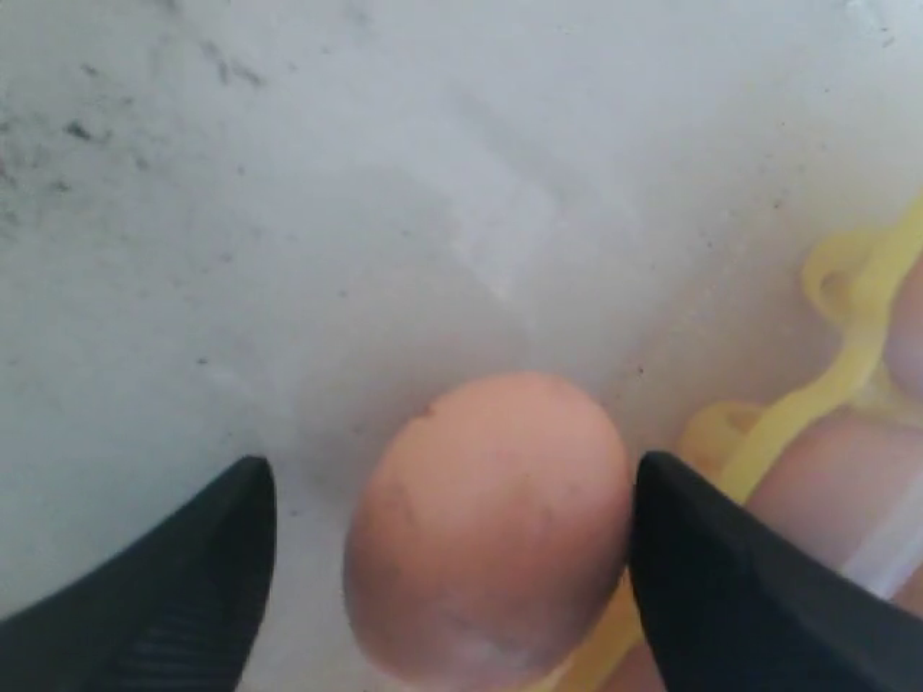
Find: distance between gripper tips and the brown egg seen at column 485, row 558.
Approximately 0.9 in.
